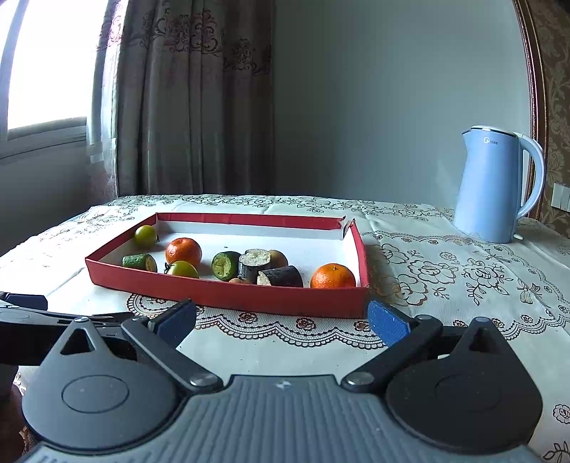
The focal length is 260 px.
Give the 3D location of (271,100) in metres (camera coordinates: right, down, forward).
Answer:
(-0.057, -0.710, 1.263)

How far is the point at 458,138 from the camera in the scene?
0.84 meters

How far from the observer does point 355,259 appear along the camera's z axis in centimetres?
31.4

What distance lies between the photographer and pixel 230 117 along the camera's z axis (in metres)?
1.15

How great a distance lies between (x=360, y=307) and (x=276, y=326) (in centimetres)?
7.7

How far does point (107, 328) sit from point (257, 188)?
1.32 m

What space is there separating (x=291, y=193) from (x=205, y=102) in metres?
0.65

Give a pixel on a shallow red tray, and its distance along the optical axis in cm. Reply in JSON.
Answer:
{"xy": [228, 295], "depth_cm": 23.3}

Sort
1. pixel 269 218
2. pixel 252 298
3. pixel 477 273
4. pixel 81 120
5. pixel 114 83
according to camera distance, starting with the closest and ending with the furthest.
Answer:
pixel 252 298, pixel 477 273, pixel 269 218, pixel 114 83, pixel 81 120

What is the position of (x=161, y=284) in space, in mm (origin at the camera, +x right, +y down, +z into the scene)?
(-118, 47, 239)

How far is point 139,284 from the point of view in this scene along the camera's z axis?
0.803 feet

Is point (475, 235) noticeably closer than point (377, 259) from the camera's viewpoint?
No

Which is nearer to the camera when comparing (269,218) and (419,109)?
(269,218)

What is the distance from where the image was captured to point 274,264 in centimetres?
28.7

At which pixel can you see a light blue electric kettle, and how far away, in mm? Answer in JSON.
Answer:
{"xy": [493, 185], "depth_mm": 392}

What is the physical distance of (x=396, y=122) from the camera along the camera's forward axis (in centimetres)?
98.2

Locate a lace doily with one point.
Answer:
[285,324]

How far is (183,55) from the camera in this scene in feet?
2.52

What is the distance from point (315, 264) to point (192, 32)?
100.0cm

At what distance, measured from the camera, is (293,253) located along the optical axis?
0.36 meters
